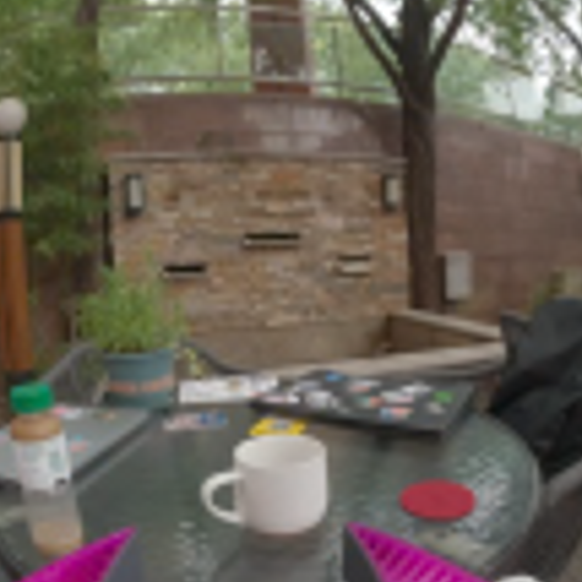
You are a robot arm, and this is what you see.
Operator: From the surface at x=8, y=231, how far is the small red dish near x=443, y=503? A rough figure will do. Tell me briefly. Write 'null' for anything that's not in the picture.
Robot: Roughly 242 centimeters in a straight line.
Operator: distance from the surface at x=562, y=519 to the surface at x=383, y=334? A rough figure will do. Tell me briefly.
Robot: approx 380 centimeters
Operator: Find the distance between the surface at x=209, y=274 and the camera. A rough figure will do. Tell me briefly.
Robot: The camera is 364 centimeters from the surface at x=209, y=274.
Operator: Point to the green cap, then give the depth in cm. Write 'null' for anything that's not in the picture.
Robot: x=35, y=399, 36 centimeters
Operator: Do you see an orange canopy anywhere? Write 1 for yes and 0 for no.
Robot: 0
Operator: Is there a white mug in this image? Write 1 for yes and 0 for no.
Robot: 1
